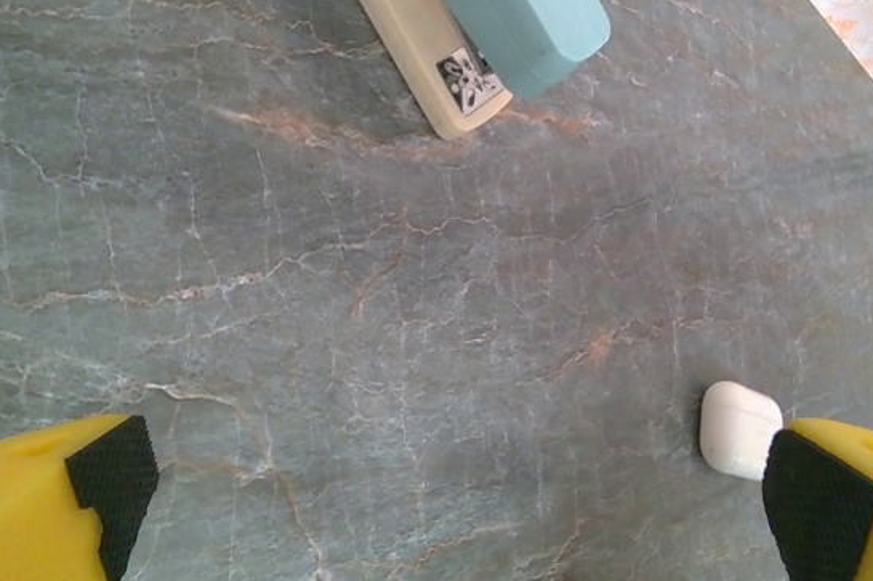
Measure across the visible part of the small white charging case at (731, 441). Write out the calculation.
Actual span ≈ 4.5 cm
Edge pixels: (719, 471), (752, 390)
Span in pixels = √((752 - 719)² + (471 - 390)²) = 87 px
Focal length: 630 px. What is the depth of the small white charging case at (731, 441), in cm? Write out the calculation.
Depth = focal length · actual span / span in pixels = 630 · 4.5 / 87 = 32.6 cm
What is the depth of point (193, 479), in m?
0.165
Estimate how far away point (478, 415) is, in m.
0.229
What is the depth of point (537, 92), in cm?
20.6
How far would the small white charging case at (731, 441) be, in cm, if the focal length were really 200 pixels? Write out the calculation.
Depth = focal length · actual span / span in pixels = 200 · 4.5 / 87 = 10.3 cm
